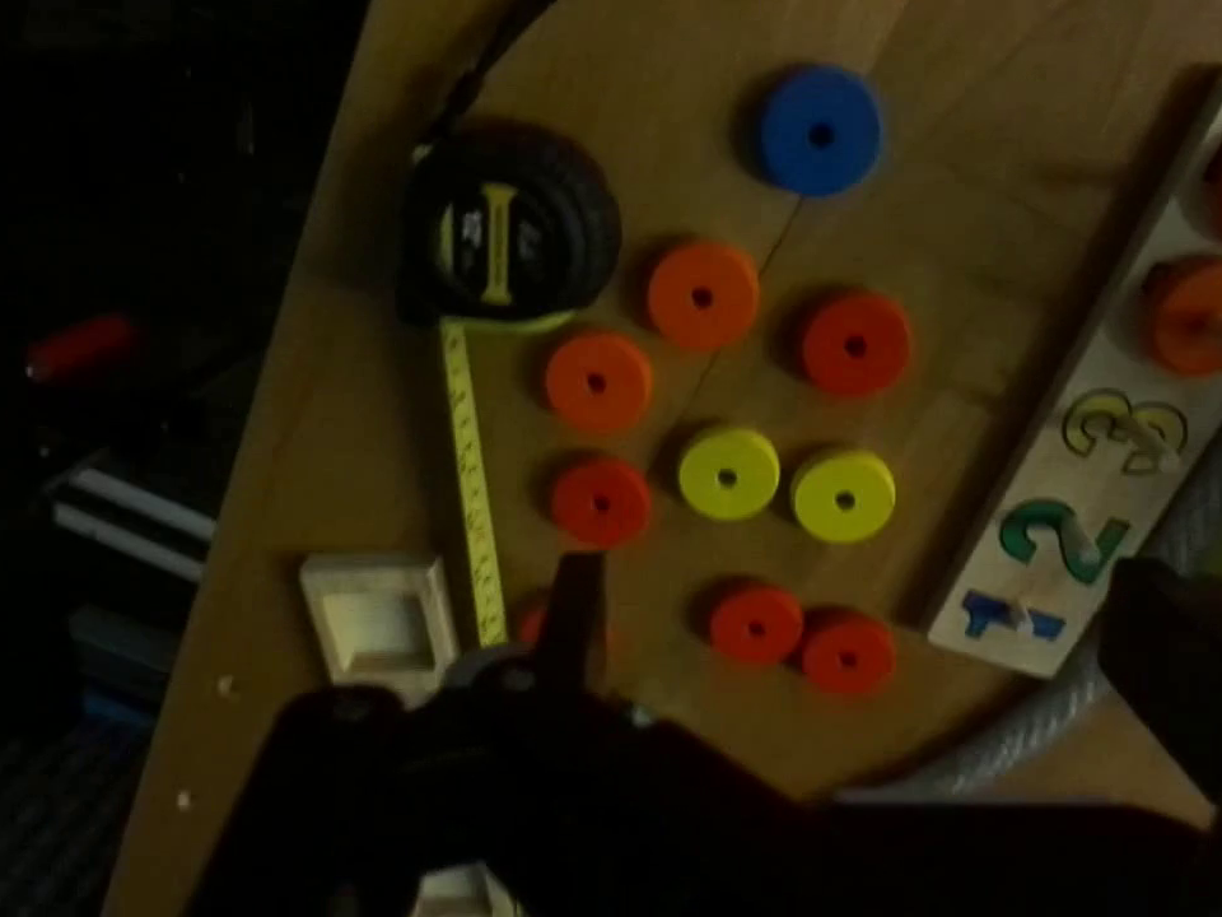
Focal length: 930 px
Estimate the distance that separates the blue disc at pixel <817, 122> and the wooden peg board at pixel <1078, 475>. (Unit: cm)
Around 14.9 centimetres, point to point.
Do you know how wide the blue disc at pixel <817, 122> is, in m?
Approximately 0.036 metres.
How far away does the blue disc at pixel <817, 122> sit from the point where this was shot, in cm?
I'd estimate 28.1 centimetres.
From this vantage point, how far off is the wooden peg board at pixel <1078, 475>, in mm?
Roughly 322 millimetres.
